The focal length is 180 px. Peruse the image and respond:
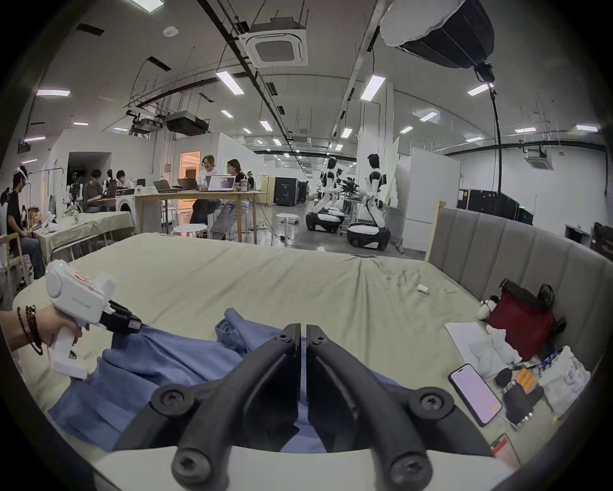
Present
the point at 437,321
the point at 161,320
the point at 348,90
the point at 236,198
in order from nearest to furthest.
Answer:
1. the point at 161,320
2. the point at 437,321
3. the point at 236,198
4. the point at 348,90

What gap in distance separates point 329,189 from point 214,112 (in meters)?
7.371

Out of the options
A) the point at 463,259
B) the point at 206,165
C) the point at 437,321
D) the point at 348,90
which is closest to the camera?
the point at 437,321

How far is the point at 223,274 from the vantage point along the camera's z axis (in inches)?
24.12

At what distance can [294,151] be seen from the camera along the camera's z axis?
7479 millimetres

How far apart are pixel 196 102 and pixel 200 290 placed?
8673 millimetres

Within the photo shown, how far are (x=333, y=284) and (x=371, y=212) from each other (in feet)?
7.969

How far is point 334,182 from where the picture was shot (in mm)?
3372

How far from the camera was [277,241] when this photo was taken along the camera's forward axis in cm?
279.7

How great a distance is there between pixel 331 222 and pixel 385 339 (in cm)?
327.3

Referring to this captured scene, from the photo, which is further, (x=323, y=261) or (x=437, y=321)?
(x=323, y=261)

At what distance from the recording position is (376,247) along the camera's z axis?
9.084 feet

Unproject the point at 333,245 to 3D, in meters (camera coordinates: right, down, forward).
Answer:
(0.424, -0.002, 2.866)

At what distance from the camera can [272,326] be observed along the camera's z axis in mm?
395

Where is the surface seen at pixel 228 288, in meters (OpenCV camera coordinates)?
(-0.247, 0.133, 0.528)

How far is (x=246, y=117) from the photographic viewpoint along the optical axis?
6.642m

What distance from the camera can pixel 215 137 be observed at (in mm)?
5504

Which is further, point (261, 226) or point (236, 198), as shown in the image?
point (261, 226)

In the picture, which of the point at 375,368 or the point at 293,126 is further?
the point at 293,126

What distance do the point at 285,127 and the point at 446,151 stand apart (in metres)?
7.723

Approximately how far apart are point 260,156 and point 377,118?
5748mm

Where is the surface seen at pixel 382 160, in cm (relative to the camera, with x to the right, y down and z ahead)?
(235.1, -264.8, 498.1)

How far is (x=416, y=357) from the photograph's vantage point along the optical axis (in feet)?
1.002
